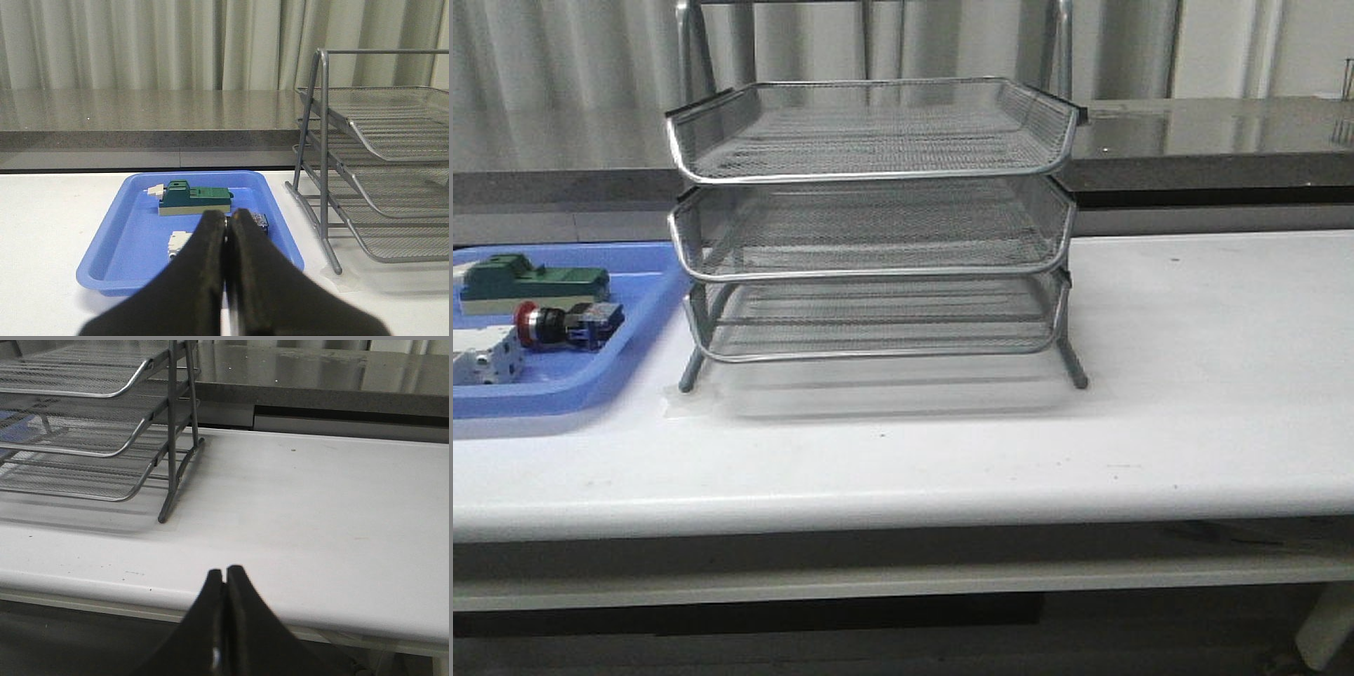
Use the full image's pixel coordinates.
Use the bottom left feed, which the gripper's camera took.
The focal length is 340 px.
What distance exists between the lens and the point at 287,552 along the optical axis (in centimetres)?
39.8

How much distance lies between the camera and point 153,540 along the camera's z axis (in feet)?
1.357

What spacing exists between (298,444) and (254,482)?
0.182m

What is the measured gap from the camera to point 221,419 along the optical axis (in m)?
0.731

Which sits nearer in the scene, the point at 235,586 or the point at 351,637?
the point at 235,586

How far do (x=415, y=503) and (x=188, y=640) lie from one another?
0.512 metres

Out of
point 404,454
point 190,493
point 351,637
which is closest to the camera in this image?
point 351,637

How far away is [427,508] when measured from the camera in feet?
1.607

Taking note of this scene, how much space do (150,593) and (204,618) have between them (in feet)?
0.926

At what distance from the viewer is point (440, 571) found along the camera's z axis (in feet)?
1.242

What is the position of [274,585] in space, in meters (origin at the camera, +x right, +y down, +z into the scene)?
(0.053, 0.088, 0.355)

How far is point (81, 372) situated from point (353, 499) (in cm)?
43.2

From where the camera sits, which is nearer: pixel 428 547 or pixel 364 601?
pixel 364 601

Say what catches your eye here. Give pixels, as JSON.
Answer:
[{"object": "rack", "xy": [84, 431]}]

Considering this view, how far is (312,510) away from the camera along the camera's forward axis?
0.476 m

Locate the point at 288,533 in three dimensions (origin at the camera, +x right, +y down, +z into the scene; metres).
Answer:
(0.083, 0.042, 0.431)

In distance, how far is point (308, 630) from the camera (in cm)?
33.5

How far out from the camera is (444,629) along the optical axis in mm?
317
